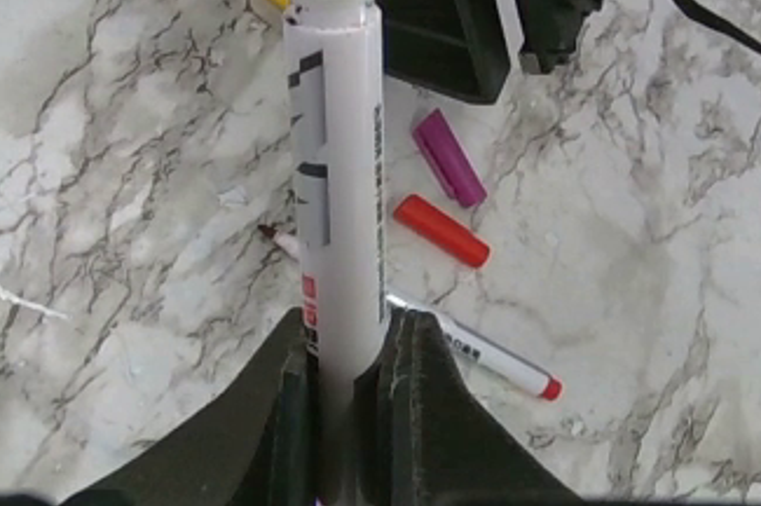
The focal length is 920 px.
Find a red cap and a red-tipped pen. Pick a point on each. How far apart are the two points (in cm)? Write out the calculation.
Red cap: pixel (441, 230), depth ≈ 35.9 cm
Red-tipped pen: pixel (499, 359), depth ≈ 35.5 cm
Offset across the image ≈ 5.4 cm
Depth offset = 35.9 - 35.5 = 0.4 cm
Total distance = sqrt(offset across the image^2 + depth offset^2) = sqrt(5.4^2 + 0.4^2) = 5.4 cm
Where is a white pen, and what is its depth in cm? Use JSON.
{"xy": [333, 90], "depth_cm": 9.5}
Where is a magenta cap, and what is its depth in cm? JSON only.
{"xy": [448, 155], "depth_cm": 37.1}
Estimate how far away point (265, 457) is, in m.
0.089
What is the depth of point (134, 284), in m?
0.305
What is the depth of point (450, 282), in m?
0.364
